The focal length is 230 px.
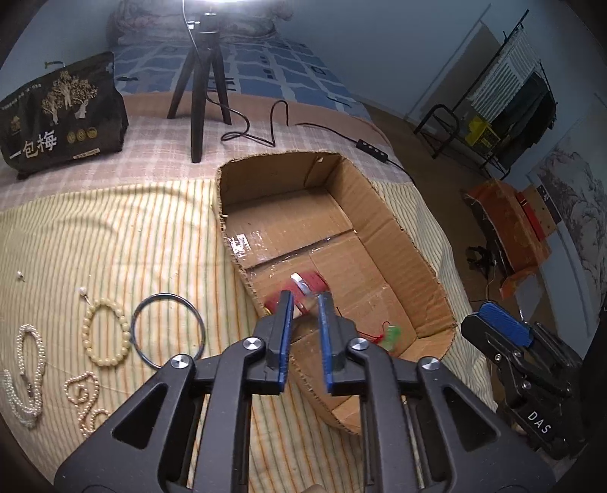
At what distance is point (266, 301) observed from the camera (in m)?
0.21

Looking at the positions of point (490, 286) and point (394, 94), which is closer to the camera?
point (490, 286)

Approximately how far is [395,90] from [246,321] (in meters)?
2.02

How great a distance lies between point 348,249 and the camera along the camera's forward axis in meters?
0.28

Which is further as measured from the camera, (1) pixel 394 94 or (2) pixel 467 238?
(1) pixel 394 94

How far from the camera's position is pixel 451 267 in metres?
0.35

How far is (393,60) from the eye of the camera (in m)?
1.28

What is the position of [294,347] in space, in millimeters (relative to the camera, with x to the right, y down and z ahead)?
(-9, 99, 197)

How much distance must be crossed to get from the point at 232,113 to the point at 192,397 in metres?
0.42

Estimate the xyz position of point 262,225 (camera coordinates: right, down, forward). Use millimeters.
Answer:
(-45, -15, 252)

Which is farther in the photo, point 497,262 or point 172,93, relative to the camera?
point 497,262

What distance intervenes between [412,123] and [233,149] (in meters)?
2.12

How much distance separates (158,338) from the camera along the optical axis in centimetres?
16.0

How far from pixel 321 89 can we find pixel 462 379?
2.591 feet

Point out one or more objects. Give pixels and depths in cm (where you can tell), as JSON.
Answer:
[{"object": "striped yellow cloth", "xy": [125, 235], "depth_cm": 19.1}, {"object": "thin metal bangle", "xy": [167, 330]}, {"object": "tripod", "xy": [199, 83], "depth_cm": 22.3}, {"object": "dark printed bag", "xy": [65, 114]}, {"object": "open cardboard box", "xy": [379, 212], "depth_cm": 26.5}, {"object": "small earring", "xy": [82, 293]}]

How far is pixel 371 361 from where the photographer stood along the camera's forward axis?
0.226 feet

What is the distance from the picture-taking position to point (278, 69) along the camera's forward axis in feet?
2.02

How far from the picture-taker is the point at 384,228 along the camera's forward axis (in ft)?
0.87
